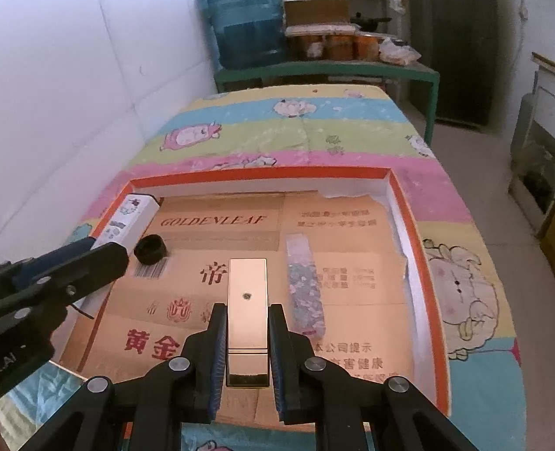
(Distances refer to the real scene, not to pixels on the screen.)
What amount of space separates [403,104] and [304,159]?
6.917 ft

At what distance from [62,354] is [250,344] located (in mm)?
196

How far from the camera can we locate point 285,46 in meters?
0.824

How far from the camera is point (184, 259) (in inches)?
8.99

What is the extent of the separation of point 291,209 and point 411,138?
259mm

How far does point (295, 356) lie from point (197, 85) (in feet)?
2.715

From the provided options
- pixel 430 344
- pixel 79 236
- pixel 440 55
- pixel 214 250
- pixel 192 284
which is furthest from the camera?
pixel 440 55

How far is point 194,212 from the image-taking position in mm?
282

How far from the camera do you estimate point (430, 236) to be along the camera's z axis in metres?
0.230

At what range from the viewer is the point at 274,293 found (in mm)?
198

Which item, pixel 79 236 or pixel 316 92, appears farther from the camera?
pixel 316 92

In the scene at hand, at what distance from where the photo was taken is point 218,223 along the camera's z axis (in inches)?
10.41

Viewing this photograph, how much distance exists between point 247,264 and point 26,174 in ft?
1.062

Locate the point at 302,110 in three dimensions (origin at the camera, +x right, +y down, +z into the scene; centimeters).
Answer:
(5.1, -21.6, 47.8)

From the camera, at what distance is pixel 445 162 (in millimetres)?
1276

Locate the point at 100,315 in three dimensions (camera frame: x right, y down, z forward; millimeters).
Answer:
(-155, 79, 192)

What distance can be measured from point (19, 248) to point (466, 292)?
1.549 feet

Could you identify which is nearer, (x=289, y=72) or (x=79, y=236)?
(x=79, y=236)

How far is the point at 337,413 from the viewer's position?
56 mm

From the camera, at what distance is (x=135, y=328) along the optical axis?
7.20 inches

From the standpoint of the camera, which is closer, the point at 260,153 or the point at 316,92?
the point at 260,153

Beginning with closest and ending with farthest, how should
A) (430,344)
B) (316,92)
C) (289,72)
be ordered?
1. (430,344)
2. (316,92)
3. (289,72)

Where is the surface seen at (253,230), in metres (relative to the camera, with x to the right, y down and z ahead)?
(-0.022, 0.004, 0.251)
